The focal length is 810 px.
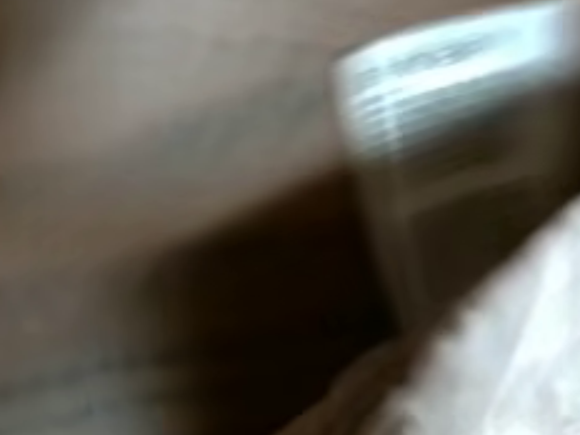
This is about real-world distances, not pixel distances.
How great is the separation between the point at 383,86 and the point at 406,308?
0.04 meters

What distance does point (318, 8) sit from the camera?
0.12 meters

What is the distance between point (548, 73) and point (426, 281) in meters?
0.04

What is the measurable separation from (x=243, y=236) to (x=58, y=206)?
0.088 feet

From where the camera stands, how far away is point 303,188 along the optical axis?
12.5 cm

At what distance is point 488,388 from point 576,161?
45 millimetres

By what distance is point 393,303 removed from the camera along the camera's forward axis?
135mm

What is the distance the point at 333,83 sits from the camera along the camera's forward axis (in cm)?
12.2

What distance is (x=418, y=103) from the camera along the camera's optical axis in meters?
0.13

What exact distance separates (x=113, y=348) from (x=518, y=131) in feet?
0.24

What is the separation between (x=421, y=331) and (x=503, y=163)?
0.03 metres

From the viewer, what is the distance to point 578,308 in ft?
0.51

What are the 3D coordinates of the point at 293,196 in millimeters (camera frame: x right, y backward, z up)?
(1, -124, 3)

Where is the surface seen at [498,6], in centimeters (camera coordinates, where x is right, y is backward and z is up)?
(3.2, -12.7, 3.2)

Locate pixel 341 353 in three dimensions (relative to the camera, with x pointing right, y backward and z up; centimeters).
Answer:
(0.9, -13.5, -2.3)

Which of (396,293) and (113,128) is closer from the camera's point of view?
(113,128)

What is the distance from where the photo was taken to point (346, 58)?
0.398 ft

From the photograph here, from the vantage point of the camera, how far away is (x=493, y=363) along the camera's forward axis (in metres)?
0.15

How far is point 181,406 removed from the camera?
0.13 m
